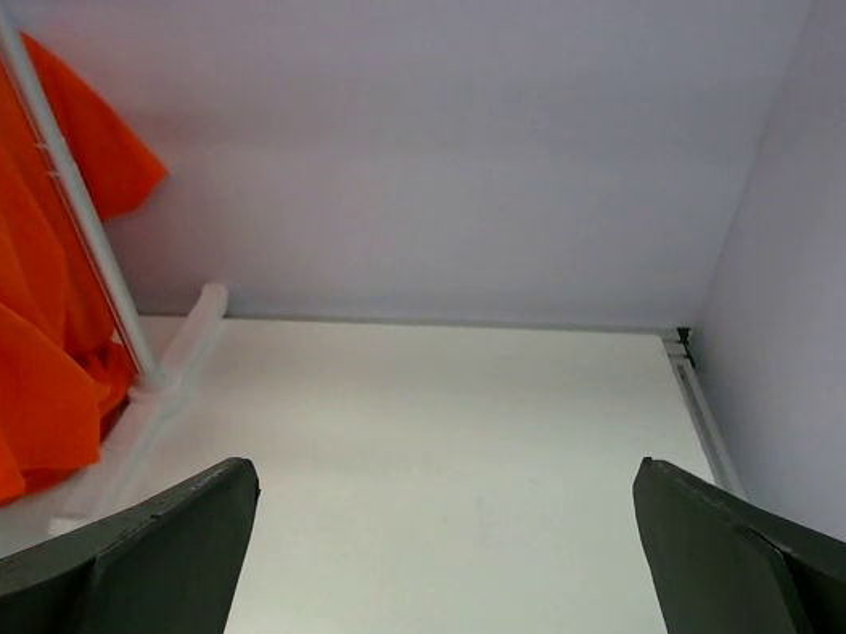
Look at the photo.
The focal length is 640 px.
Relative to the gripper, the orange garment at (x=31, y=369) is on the left.
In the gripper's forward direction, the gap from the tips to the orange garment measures 191 millimetres.
